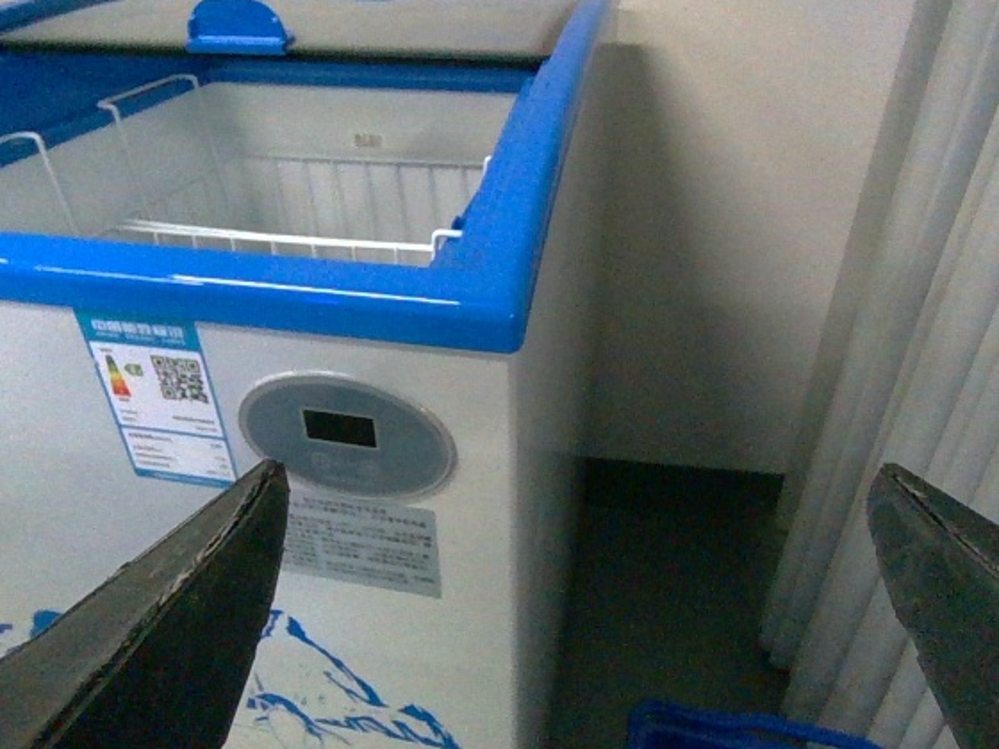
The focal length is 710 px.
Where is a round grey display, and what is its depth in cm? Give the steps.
Position in the image: (345, 434)
Edges: (253, 389), (440, 482)
Size in the image = √((440 − 253)² + (482 − 389)²) = 209 px
True size ≈ 10.5 cm
Distance from the camera = focal length × true size ÷ size in the image = 710 × 10.5 ÷ 209 = 35.7 cm
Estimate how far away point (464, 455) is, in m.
0.350
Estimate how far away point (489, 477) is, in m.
0.354
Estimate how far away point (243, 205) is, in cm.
93.9
